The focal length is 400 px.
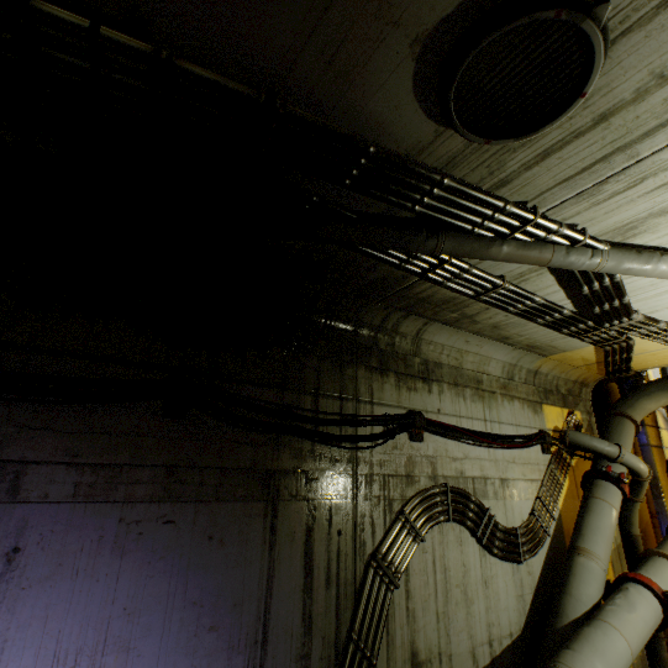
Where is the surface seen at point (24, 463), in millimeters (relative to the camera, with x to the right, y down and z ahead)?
(-2290, 953, 2991)

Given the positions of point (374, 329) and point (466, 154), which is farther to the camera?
point (374, 329)

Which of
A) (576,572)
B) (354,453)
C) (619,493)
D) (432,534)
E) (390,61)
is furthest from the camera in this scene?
(619,493)

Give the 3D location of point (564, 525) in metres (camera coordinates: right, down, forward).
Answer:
(3.75, 3.08, 6.42)

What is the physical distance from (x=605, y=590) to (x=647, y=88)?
6307mm

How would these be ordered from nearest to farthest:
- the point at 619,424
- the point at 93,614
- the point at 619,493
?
the point at 93,614 → the point at 619,493 → the point at 619,424

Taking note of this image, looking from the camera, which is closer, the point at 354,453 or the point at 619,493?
the point at 354,453

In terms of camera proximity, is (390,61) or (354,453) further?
(354,453)

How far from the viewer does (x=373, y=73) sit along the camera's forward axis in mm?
2125

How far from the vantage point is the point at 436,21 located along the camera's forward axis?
187cm

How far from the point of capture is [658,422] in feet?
31.9

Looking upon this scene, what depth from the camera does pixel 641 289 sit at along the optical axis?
4.39 meters

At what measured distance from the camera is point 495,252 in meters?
3.30

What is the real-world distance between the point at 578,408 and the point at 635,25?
739 centimetres

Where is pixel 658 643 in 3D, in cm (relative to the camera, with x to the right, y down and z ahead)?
(535, 508, 657)

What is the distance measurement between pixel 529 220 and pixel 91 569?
4269mm

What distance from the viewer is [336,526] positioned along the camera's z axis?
4224 mm

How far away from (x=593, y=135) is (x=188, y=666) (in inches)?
191

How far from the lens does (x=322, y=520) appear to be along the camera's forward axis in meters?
4.16

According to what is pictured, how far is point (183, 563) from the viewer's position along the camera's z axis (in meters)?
3.37

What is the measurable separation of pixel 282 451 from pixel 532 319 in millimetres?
3473

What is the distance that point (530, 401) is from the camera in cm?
688

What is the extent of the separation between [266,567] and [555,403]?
6.01 meters
